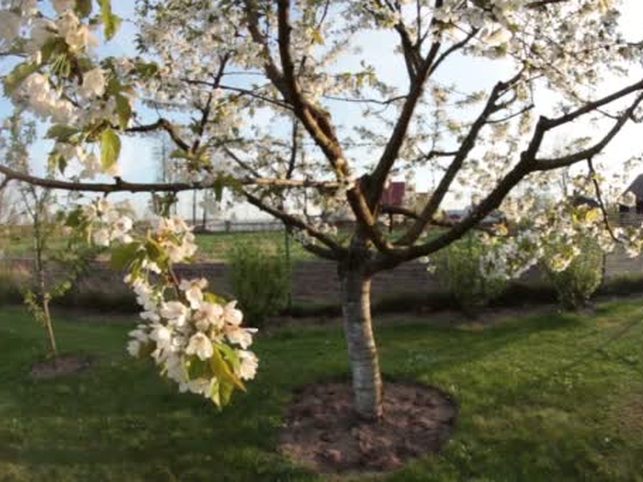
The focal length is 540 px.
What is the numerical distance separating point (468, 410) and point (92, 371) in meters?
4.46

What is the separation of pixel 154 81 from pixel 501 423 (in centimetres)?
382

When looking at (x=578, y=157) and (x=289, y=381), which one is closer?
(x=578, y=157)

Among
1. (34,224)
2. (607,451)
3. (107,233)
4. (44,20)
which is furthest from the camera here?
(34,224)

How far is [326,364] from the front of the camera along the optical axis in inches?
245

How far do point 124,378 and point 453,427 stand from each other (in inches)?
148

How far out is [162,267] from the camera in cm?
161

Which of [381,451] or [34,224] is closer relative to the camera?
[381,451]

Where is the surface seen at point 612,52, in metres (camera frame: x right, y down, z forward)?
(2.27, -1.47, 4.12)

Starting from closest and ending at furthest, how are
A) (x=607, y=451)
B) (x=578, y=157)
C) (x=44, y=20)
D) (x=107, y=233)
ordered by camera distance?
(x=44, y=20) < (x=107, y=233) < (x=578, y=157) < (x=607, y=451)

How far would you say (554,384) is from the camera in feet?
17.3

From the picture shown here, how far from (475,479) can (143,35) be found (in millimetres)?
3905

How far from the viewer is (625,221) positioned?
1049 cm

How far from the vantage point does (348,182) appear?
10.3 feet

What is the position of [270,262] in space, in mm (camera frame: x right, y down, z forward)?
(-811, 348, 8653)

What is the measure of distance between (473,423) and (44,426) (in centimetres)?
387

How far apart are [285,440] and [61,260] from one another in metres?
3.65

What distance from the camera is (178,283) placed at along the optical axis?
1.60 meters

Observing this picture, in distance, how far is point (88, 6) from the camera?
4.19 feet

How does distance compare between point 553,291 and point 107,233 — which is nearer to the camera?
point 107,233

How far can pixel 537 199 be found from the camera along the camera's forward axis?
17.7 feet

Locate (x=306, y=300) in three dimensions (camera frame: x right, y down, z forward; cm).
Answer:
(-26, 109, 990)

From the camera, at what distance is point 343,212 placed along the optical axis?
571cm
